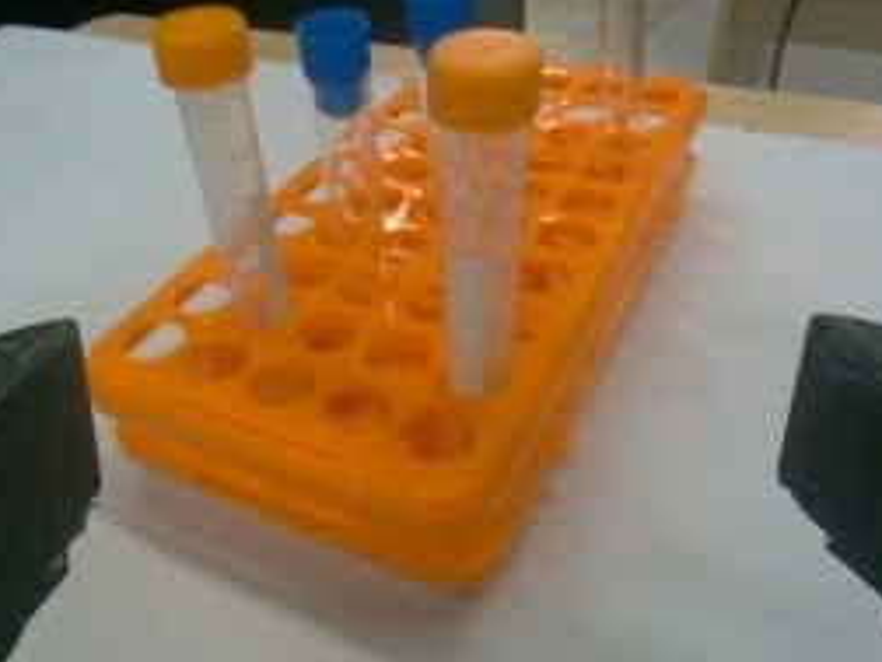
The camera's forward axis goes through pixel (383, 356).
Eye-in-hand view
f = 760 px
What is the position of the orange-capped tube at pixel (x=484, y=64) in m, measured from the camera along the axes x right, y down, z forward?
[0.018, -0.052, 0.134]
